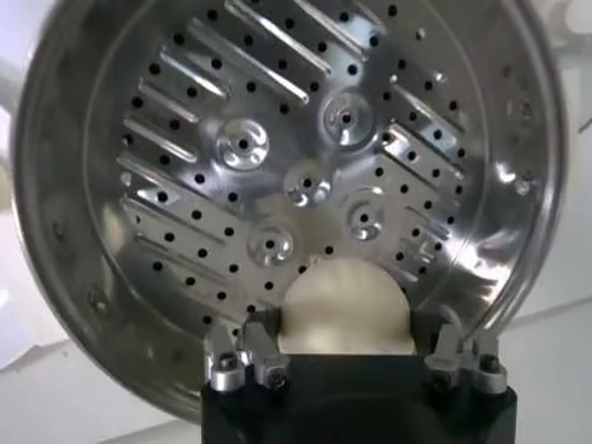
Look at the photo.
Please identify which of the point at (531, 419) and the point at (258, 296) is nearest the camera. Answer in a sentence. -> The nearer to the camera, of the point at (531, 419) and the point at (258, 296), is the point at (258, 296).
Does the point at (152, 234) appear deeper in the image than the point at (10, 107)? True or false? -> False
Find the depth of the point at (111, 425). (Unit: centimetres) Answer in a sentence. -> Along the camera's viewing axis, the point at (111, 425) is 46.7 centimeters out.
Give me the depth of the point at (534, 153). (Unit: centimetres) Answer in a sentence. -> In this image, the depth of the point at (534, 153) is roughly 24.0 centimeters.
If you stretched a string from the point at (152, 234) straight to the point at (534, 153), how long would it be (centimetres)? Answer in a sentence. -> distance from the point at (152, 234) to the point at (534, 153) is roughly 25.6 centimeters
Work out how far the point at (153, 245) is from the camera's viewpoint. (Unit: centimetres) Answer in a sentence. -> In this image, the depth of the point at (153, 245) is roughly 27.5 centimeters.
